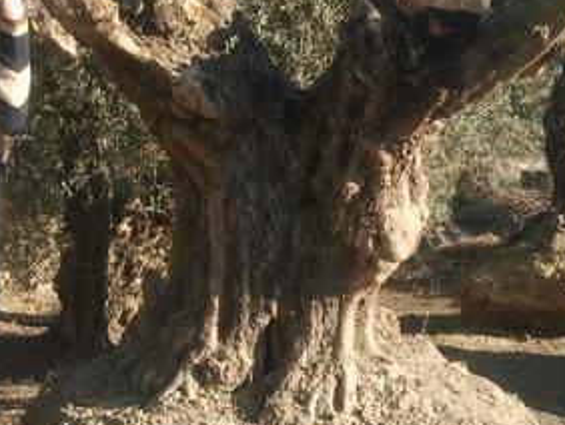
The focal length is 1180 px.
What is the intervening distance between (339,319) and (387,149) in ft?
2.69

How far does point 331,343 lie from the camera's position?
5146mm

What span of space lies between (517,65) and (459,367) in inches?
74.6

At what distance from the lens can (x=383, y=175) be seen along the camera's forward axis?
4894mm

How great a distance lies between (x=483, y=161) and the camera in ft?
31.7

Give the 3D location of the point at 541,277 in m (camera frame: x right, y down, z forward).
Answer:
(2.28, 0.57, 10.46)

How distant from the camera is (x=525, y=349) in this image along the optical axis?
10.2 m

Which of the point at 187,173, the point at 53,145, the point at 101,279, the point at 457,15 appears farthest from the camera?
the point at 101,279

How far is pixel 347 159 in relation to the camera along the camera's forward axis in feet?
16.4

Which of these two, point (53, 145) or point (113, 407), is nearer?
point (113, 407)

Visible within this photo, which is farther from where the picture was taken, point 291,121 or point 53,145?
point 53,145

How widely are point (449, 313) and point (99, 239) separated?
4571mm

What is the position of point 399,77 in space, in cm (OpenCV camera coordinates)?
(46, -53, 467)

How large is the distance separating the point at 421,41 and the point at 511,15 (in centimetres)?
44

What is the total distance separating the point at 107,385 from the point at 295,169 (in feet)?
4.30

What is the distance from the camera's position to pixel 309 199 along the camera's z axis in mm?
5265

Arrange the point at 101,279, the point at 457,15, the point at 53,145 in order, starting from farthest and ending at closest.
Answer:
1. the point at 101,279
2. the point at 53,145
3. the point at 457,15

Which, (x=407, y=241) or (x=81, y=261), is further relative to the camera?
(x=81, y=261)

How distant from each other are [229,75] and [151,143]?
77.6 inches

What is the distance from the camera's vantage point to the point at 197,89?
501 cm

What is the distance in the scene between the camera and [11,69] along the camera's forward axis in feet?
14.6

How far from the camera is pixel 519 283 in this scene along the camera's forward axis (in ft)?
34.6

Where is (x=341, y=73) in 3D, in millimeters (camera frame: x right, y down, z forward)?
(245, -578, 4894)
